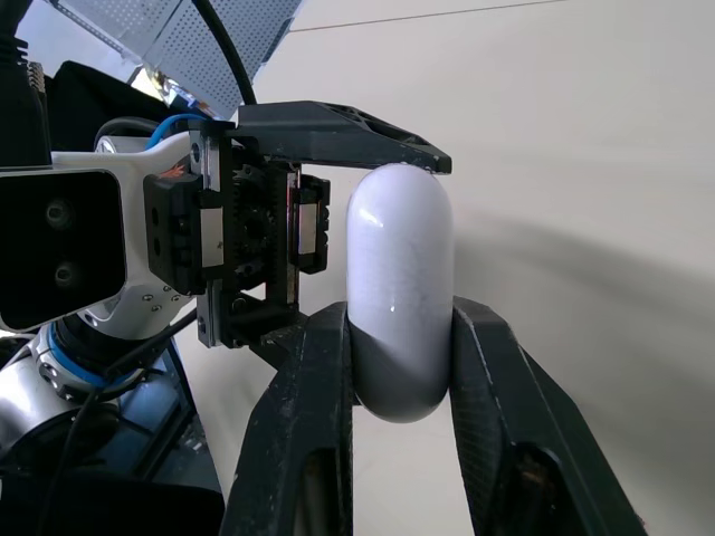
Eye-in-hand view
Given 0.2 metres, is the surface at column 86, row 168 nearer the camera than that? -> yes
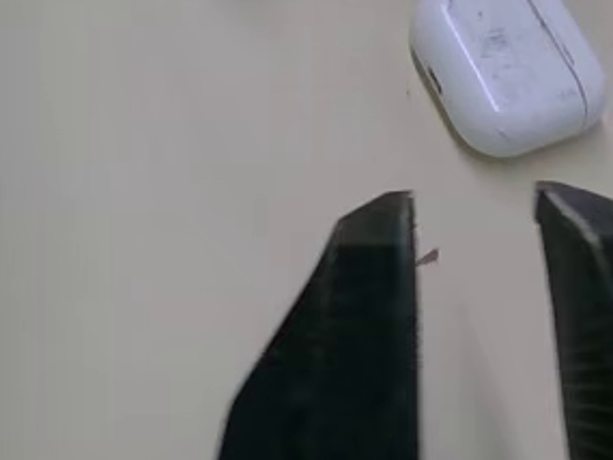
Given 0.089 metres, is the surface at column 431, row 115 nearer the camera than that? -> no
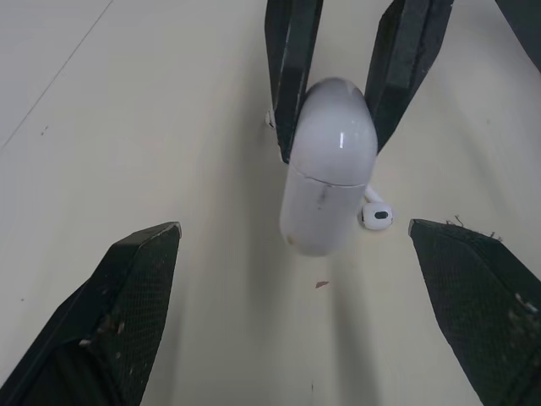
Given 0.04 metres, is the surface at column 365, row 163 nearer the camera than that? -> no
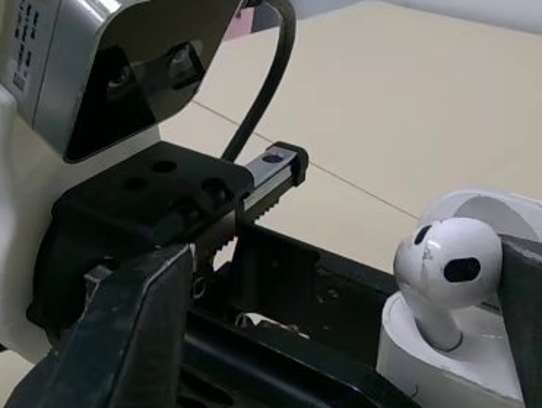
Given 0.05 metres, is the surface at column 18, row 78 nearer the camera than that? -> no
